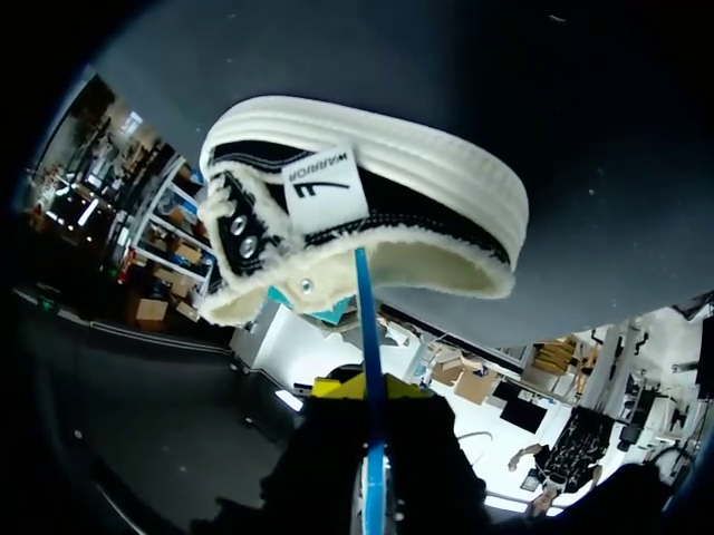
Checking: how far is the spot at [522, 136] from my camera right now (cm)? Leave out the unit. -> 6.5
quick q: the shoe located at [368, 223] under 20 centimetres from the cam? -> yes
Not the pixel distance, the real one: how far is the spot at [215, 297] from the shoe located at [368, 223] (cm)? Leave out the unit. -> 8.5
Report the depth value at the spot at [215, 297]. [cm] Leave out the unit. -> 10.1
